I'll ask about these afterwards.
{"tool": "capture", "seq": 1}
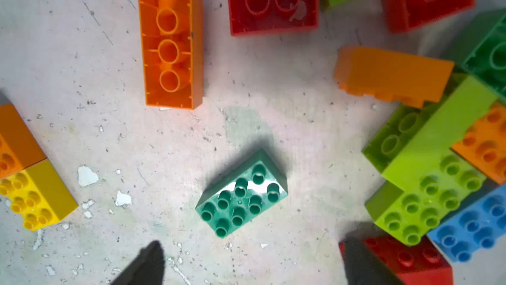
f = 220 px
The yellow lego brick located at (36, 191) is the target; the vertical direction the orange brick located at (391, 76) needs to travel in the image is down.
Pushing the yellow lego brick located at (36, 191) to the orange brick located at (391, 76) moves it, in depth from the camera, closer
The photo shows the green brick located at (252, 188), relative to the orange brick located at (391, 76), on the left.
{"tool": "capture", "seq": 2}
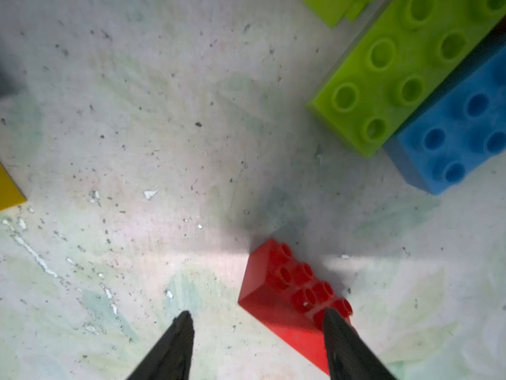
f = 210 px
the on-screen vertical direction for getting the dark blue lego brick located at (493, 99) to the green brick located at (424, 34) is up
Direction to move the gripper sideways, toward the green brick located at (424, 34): right.
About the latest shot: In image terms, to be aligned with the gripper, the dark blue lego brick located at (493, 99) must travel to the left.
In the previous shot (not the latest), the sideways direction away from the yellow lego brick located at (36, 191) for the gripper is right.
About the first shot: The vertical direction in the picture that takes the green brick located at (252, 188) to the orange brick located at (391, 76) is up.
